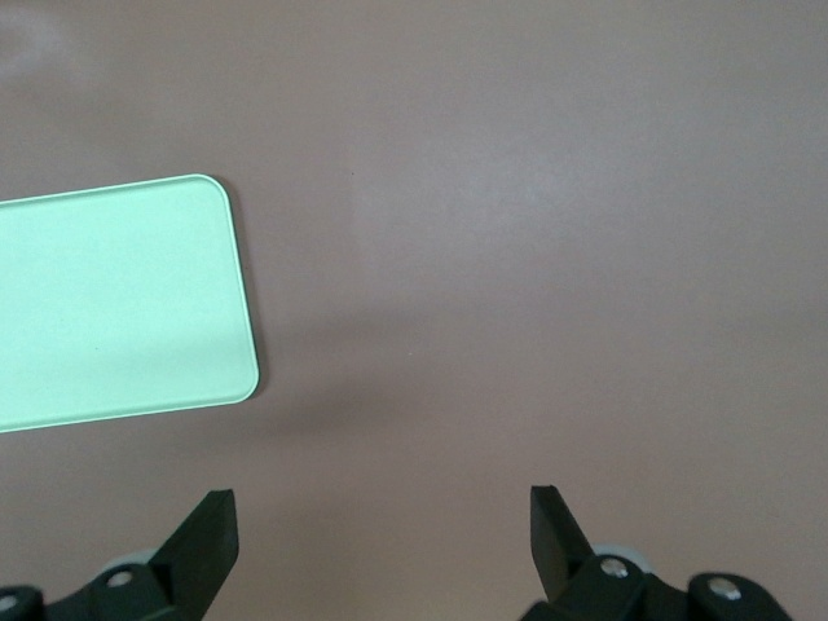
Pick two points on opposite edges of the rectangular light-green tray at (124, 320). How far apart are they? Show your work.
Physical size: about 26.7 cm
Edges: (102, 188), (131, 414)
Apparent size = sqrt((131 - 102)^2 + (414 - 188)^2) = 228 px
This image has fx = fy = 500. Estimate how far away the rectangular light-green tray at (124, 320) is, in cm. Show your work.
Depth = focal length * physical size / apparent size = 500 * 26.7 / 228 = 58.6 cm
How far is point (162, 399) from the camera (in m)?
0.598
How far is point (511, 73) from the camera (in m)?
0.542
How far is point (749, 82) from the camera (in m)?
0.538
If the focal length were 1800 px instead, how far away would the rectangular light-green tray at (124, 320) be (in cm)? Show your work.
Depth = focal length * physical size / apparent size = 1800 * 26.7 / 228 = 210.8 cm
